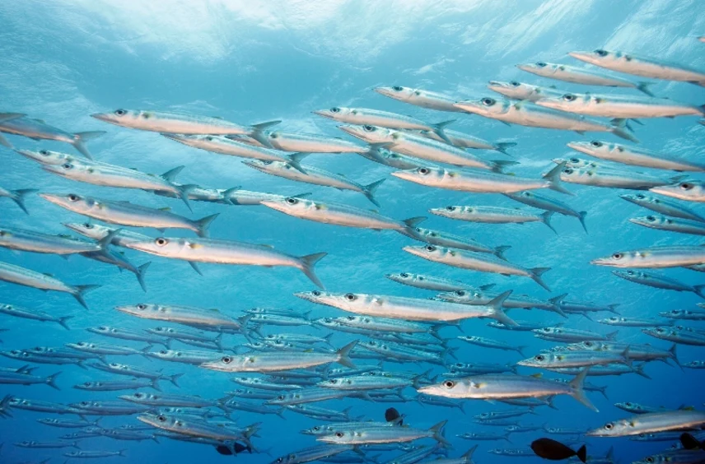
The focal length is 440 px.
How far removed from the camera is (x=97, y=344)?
1219 centimetres

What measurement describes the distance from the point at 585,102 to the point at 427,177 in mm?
1959

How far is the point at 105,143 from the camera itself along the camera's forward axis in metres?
17.5

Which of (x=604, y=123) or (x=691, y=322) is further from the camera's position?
(x=691, y=322)

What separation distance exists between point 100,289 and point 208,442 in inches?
999

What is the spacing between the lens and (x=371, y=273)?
30.9 meters

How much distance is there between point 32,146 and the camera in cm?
1744

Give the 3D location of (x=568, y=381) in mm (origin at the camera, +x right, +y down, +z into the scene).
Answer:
(3105, 2147, 6379)

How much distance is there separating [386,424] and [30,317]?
8934 millimetres

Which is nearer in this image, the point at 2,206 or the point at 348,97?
the point at 348,97

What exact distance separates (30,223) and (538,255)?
98.7 feet

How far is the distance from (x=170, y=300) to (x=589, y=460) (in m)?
29.1

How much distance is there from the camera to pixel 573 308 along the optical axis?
11.4 meters

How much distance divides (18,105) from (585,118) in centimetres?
1803

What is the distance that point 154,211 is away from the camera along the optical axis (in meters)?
5.88

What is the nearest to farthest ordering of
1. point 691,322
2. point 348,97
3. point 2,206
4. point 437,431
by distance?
point 437,431 < point 348,97 < point 2,206 < point 691,322

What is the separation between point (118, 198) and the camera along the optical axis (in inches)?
835

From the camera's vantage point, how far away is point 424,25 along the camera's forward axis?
14555 mm

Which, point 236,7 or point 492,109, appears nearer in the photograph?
point 492,109

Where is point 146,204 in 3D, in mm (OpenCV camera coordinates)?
(-10080, -1348, 21703)

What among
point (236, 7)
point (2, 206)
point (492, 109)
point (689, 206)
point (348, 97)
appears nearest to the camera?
point (492, 109)

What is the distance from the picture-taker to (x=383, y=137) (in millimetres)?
6129

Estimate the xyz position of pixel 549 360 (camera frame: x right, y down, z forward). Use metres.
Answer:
(3.13, 2.04, 7.04)
